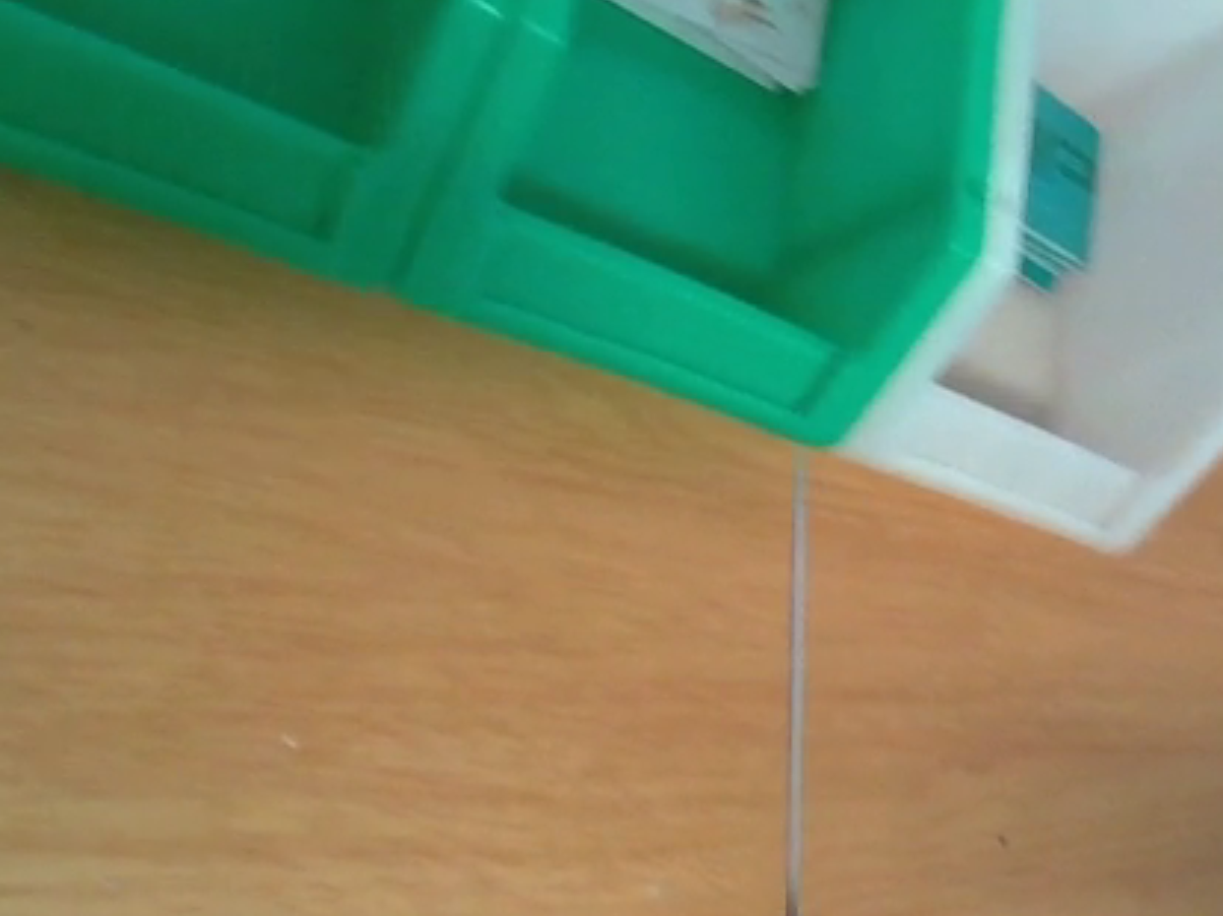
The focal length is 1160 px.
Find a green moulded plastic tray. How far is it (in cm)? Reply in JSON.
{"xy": [630, 166], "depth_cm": 31.1}
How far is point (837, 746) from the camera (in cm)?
34.0
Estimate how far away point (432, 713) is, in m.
0.271
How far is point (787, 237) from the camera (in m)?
0.333
